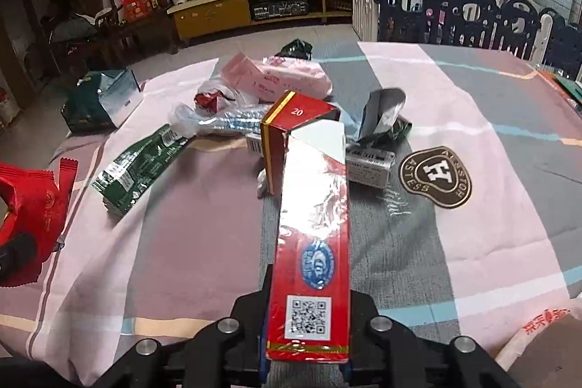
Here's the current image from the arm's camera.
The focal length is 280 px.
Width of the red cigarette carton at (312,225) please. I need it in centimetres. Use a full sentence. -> The width across the red cigarette carton at (312,225) works out to 2.2 cm.
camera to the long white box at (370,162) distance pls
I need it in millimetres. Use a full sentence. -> The depth of the long white box at (370,162) is 223 mm.
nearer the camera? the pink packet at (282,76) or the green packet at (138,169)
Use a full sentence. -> Of the green packet at (138,169) and the pink packet at (282,76), the one nearer the lens is the green packet.
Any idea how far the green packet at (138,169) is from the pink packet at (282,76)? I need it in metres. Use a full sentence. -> The real-world distance between the green packet at (138,169) and the pink packet at (282,76) is approximately 0.194 m.
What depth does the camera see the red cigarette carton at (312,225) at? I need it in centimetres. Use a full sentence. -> The estimated depth of the red cigarette carton at (312,225) from the camera is 8.5 cm.
